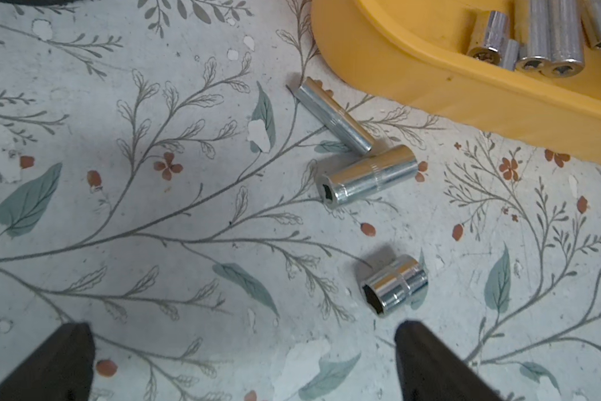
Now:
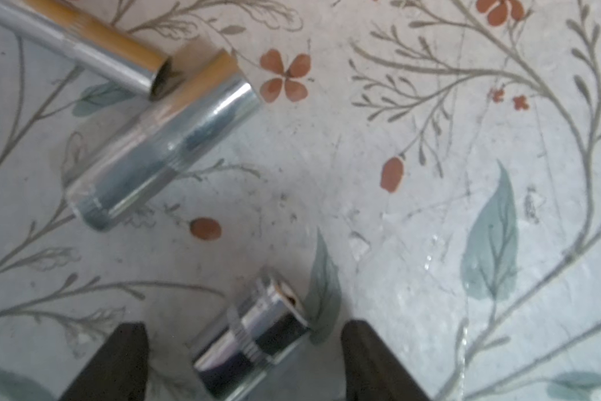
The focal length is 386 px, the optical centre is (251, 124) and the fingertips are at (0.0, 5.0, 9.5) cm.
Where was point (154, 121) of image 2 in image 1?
[371, 167]
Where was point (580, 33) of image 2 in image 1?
[540, 195]
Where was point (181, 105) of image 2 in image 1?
[381, 163]
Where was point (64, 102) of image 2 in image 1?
[311, 142]
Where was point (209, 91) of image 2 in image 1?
[396, 162]
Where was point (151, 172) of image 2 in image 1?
[369, 187]
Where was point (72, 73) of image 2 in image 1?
[318, 130]
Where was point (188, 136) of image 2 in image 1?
[385, 178]
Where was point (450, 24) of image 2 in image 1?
[488, 172]
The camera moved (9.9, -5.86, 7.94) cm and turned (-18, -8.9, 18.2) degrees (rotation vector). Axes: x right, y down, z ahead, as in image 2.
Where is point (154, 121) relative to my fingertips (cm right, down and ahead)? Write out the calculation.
Same point in image 1: (371, 167)
Lens distortion: small
With the camera's turn undone = (371, 167) rotated by (18, 8.9, -18.2) degrees = (433, -9)
Disparity in x = 433 - 154 = 279 px
Pixels from centre = 433 - 251 = 182 px
Depth = (focal length × move right - pixels from centre × move ahead) / disparity = (386 × 9.9 - 182 × 7.94) / 279 = (3821.4 - 1445.08) / 279 = 2376.32 / 279 = 8.5 cm
Right of the camera = (x - centre x) × depth / focal length = (154 - 251) × 8.5 / 386 = -2.1 cm
Down from the camera = (y - centre y) × depth / focal length = (121 - 124) × 8.5 / 386 = -0.1 cm
From the fingertips = (right, down, depth) - fingertips = (-2.1, -0.1, 8.5) - (0.0, 5.0, 9.5) = (-2.1, -5.1, -1.0) cm
Is that point where the fingertips would close? no
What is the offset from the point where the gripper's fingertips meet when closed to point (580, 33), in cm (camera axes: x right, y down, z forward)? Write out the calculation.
Same point in image 1: (540, 195)
Lens distortion: small, but non-square pixels can throw off triangulation
Depth by eye ≈ 9.5 cm
Right of the camera ≈ 8.2 cm
Down from the camera ≈ -2.1 cm
From the fingertips = (right, down, depth) - fingertips = (8.2, -2.1, 9.5) - (0.0, 5.0, 9.5) = (8.2, -7.1, 0.0) cm
Is that point where the fingertips would close? no
